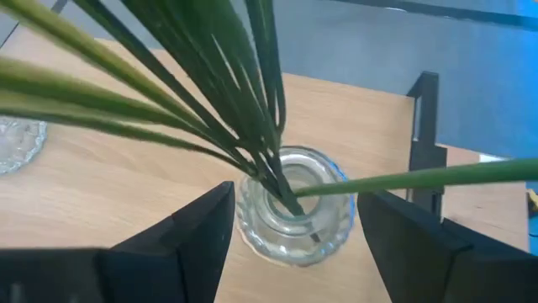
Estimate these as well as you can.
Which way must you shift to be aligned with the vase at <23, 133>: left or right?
left

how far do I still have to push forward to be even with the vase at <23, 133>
122 mm

